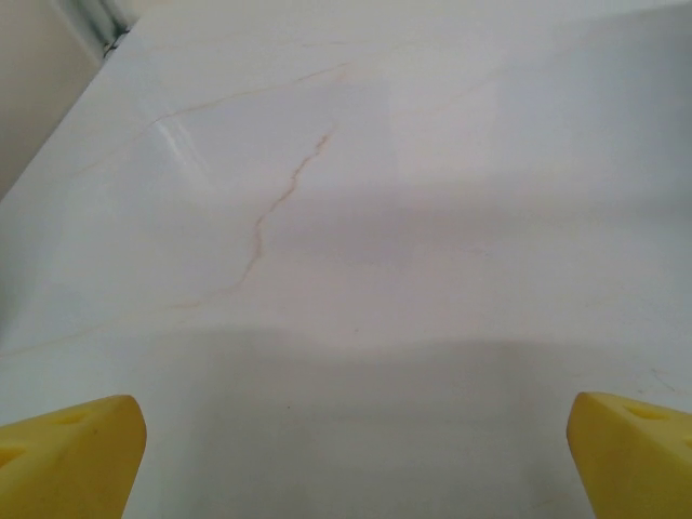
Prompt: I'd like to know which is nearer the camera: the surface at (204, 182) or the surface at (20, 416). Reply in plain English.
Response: Looking at the surface at (204, 182) and the surface at (20, 416), the camera sits closer to the surface at (20, 416).

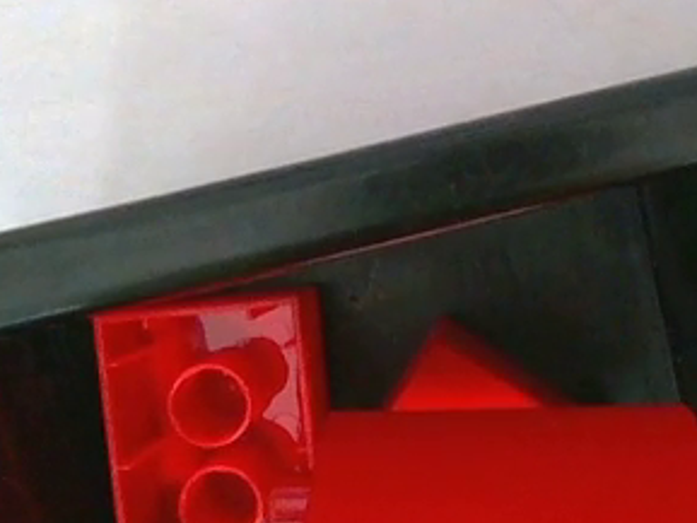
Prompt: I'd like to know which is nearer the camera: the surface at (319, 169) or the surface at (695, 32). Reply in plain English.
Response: Looking at the surface at (319, 169) and the surface at (695, 32), the camera sits closer to the surface at (319, 169).

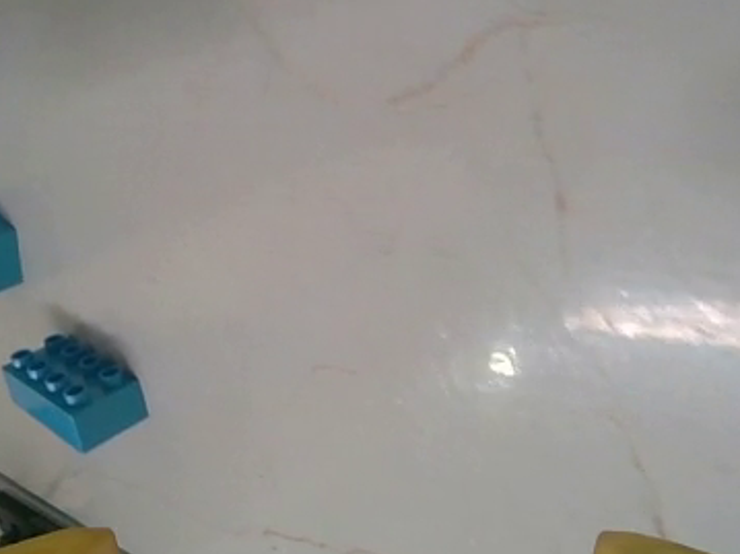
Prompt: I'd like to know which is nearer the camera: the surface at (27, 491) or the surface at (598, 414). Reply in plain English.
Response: Looking at the surface at (27, 491) and the surface at (598, 414), the camera sits closer to the surface at (598, 414).

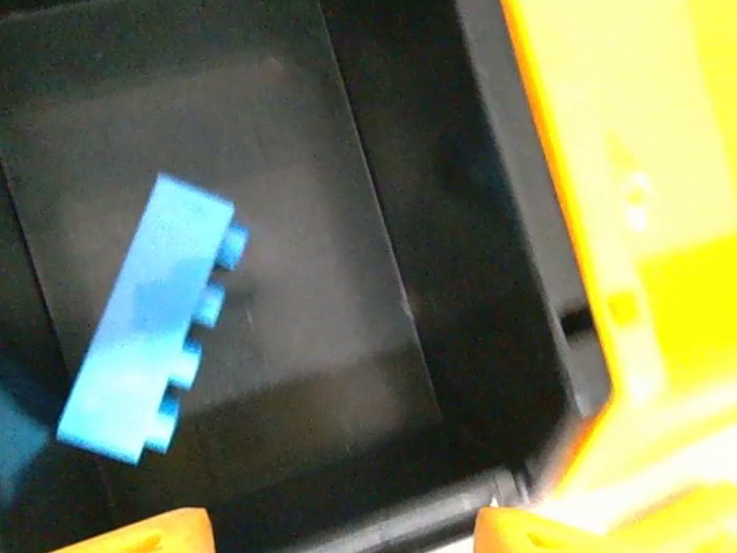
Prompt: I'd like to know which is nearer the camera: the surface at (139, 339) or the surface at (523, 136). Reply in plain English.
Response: Looking at the surface at (139, 339) and the surface at (523, 136), the camera sits closer to the surface at (523, 136).

